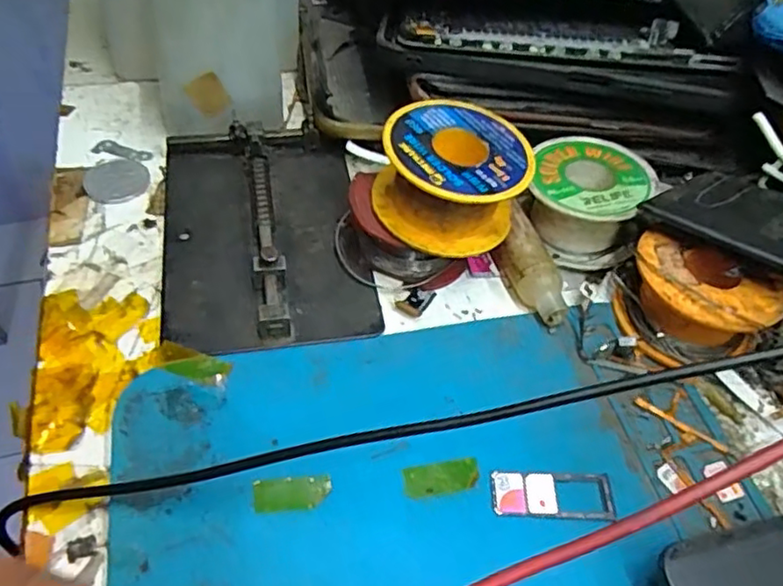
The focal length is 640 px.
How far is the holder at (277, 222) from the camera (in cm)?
25.8
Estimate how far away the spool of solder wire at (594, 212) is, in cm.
26.9
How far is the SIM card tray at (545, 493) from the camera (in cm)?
19.9
